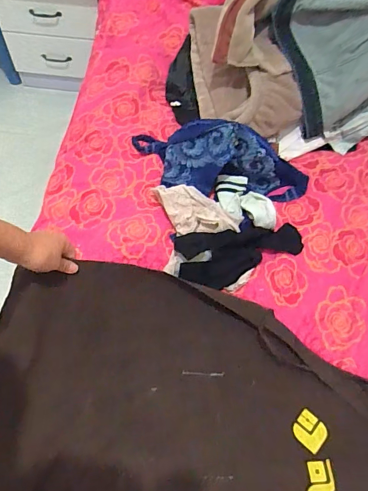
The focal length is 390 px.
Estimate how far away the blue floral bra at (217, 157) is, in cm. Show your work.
Edges: (137, 151), (290, 164)
True span ≈ 33.1 cm
Span in pixels = √((290 - 137)² + (164 - 151)²) = 154 px
Depth = focal length × true span / span in pixels = 390 × 33.1 / 154 = 83.8 cm
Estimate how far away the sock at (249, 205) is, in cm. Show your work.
Edges: (218, 176), (274, 228)
True span ≈ 16.2 cm
Span in pixels = √((274 - 218)² + (228 - 176)²) = 76 px
Depth = focal length × true span / span in pixels = 390 × 16.2 / 76 = 83.1 cm
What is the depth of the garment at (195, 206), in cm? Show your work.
Edges: (152, 190), (238, 230)
True span ≈ 19.3 cm
Span in pixels = √((238 - 152)² + (230 - 190)²) = 95 px
Depth = focal length × true span / span in pixels = 390 × 19.3 / 95 = 79.2 cm
